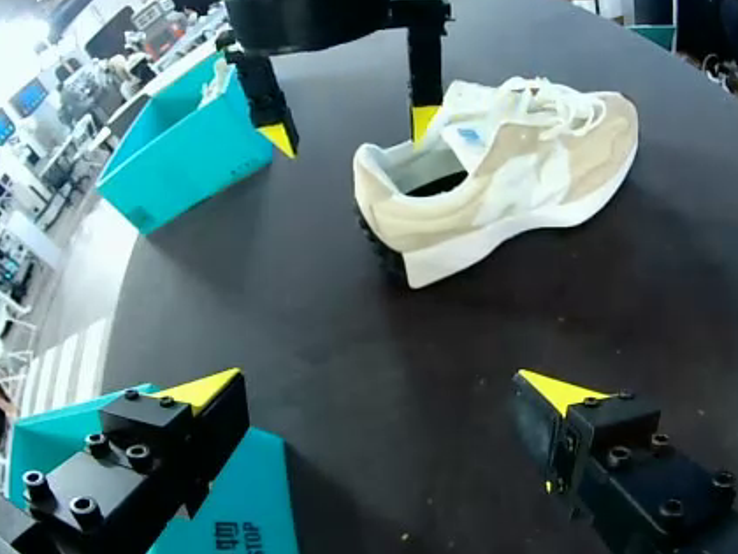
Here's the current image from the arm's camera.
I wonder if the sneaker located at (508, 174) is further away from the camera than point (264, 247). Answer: No
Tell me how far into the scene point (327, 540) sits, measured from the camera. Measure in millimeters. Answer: 234 millimeters
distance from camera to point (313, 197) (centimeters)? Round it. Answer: 46 centimeters
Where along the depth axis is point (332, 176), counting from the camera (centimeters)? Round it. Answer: 46 centimeters
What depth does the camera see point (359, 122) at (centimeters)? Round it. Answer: 51 centimeters
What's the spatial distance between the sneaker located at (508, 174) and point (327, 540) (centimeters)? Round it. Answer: 31 centimeters
